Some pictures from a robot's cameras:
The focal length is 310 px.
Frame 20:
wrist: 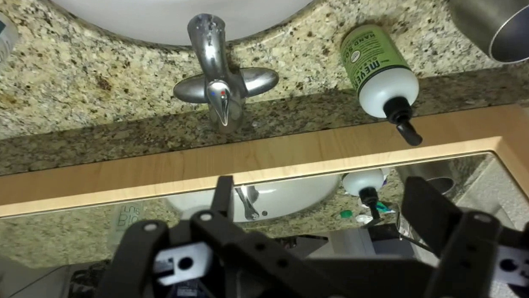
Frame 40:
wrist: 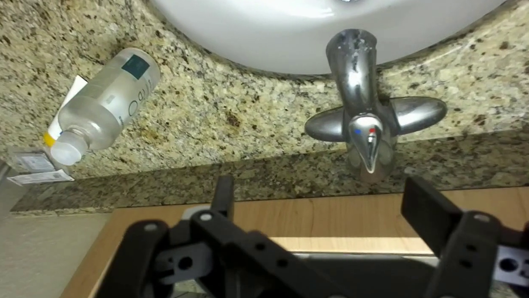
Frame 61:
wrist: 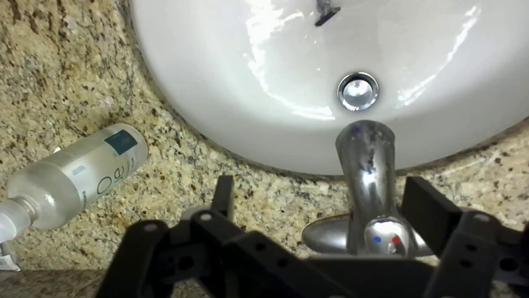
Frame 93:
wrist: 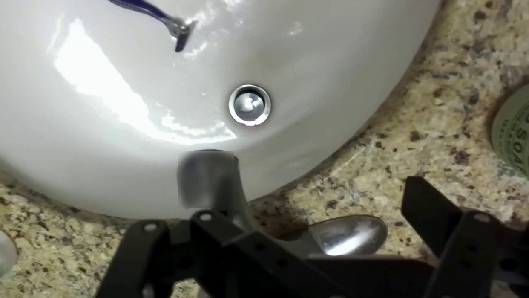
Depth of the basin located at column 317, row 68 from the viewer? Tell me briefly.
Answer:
Estimated at 334 mm.
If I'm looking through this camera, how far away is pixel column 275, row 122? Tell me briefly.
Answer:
Estimated at 375 mm.
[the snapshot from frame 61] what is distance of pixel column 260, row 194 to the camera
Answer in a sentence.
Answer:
I'd estimate 348 mm.
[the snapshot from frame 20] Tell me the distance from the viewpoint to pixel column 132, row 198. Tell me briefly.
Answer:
Close to 434 mm.
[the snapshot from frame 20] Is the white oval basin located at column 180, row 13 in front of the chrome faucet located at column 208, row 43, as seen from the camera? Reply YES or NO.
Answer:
NO.
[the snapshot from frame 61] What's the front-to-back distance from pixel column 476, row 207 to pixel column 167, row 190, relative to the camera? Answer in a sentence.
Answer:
It's 90 mm deeper.
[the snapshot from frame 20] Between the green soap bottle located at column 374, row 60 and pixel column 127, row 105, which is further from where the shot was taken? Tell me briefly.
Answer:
pixel column 127, row 105
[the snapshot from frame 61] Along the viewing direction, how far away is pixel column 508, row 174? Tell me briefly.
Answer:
Estimated at 273 mm.
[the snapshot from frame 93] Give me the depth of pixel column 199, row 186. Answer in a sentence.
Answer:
Its depth is about 180 mm.
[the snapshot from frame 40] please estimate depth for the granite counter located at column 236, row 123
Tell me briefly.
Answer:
Approximately 441 mm.
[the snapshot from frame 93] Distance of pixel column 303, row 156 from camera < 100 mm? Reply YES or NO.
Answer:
NO.
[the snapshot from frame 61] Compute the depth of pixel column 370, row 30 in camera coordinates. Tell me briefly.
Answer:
Around 379 mm.
